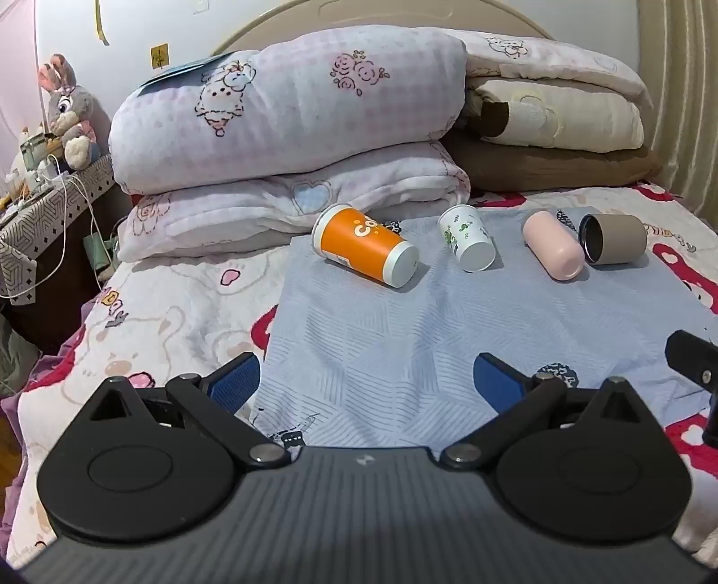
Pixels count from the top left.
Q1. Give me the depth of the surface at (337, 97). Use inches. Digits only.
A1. 17.1

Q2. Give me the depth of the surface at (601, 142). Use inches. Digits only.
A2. 23.2

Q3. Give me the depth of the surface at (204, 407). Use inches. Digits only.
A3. 3.0

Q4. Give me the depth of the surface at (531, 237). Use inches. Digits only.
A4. 17.3

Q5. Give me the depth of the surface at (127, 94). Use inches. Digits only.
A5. 34.6

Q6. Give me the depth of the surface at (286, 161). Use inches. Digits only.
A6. 19.5

